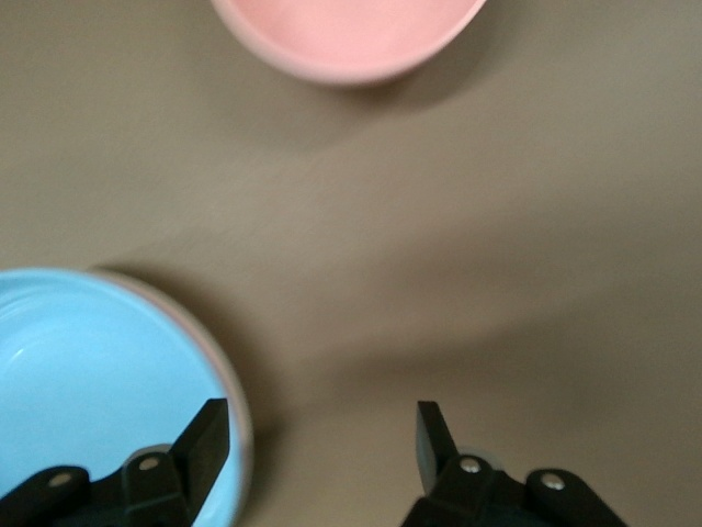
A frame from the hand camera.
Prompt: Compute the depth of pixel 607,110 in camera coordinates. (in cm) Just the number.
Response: 22.7

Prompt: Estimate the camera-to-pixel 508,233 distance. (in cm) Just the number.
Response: 23.7

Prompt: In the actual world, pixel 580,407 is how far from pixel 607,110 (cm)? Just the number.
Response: 16.6

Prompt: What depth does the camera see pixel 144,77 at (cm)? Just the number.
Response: 24.7

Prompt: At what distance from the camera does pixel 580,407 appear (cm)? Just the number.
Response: 24.0

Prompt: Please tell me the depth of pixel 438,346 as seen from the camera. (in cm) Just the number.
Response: 24.5

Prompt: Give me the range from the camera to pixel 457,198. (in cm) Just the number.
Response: 23.8

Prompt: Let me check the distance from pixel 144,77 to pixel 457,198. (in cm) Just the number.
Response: 19.5

